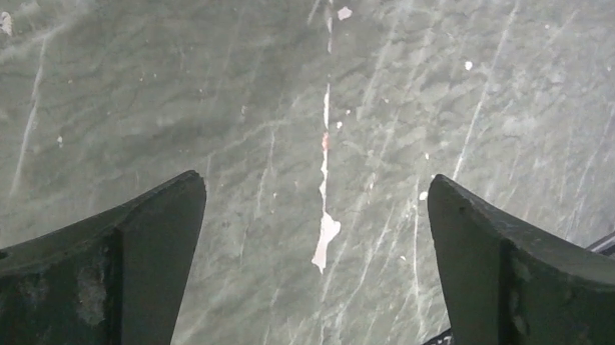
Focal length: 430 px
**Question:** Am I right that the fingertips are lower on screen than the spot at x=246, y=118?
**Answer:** Yes.

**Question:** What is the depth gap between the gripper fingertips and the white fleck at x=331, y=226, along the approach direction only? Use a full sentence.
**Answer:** The approach-axis offset between the TCP and the white fleck at x=331, y=226 is 3.7cm.

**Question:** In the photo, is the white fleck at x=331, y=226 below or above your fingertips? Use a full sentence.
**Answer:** The white fleck at x=331, y=226 appears below the fingertips in the photo.

